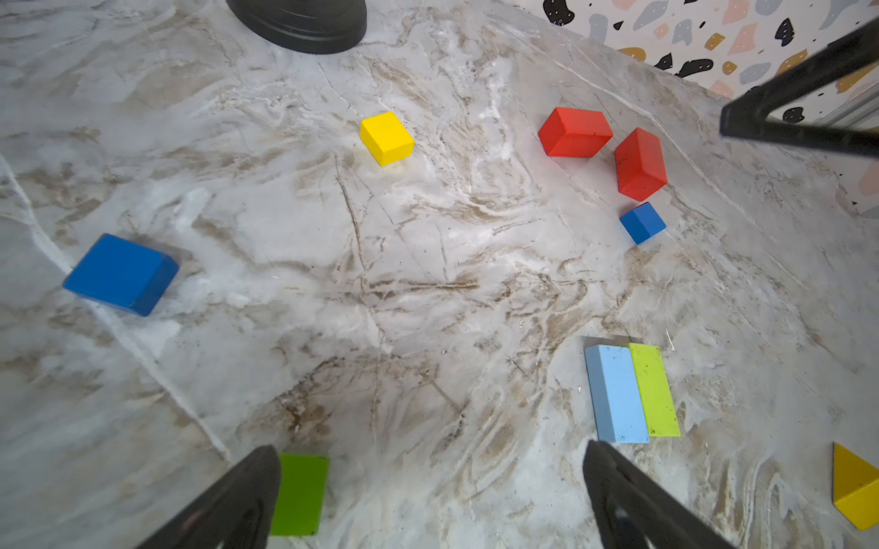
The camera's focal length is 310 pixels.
Question: In the camera view, which side of the blue cube at x=123, y=275, right or left, faces toward the gripper?
Answer: right

Question: Asked which side of the blue cube at x=123, y=275 the green block at x=657, y=403 is on, which answer would be the truth, left or right?
Answer: right

Question: If a torch held at the camera lights two identical objects, which ends up lit more weakly, the blue cube at x=123, y=275 or the green block at x=657, y=403?
Answer: the green block

Question: Treating the picture as a map oriented with north at the top, which is further south: the light-blue brick at x=621, y=422 or the blue cube at x=123, y=275?
Answer: the light-blue brick

Question: Would moving the gripper right in the camera's view bring it closer to the green block at x=657, y=403?
Answer: yes

Question: Which side, left or right, should the arm veer to avoid clipping the light-blue brick at x=621, y=422?
Answer: left

